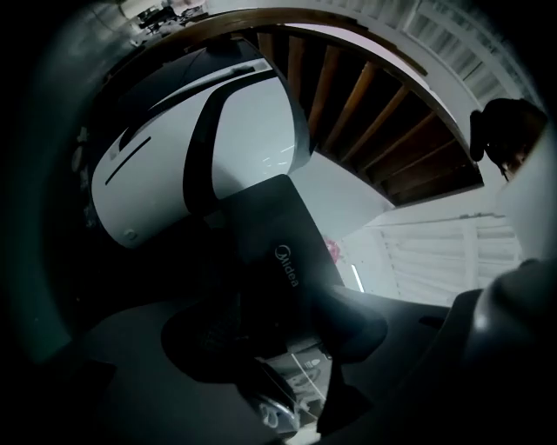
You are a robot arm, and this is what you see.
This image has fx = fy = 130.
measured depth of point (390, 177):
1.40 m.
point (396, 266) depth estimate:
2.03 m.
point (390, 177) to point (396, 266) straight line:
1.87 m.
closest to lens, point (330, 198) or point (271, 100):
Point (271, 100).
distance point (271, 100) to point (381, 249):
3.06 m.
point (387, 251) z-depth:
2.20 m.
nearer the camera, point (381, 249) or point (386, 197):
Point (386, 197).
